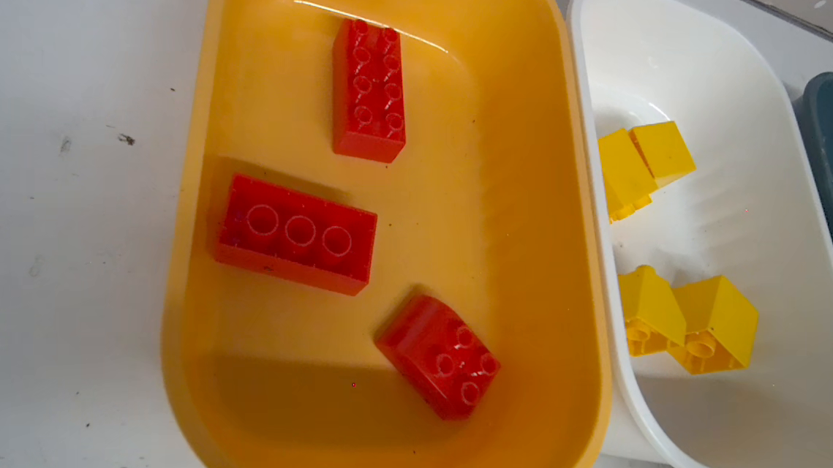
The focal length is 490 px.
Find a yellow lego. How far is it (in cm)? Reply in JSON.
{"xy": [647, 295], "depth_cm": 25.2}
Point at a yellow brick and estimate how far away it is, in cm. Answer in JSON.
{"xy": [662, 146], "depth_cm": 28.9}
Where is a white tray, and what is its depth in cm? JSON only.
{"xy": [769, 427], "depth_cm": 27.1}
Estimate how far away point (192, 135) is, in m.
0.157
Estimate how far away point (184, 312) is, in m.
0.142
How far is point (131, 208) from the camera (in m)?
0.209
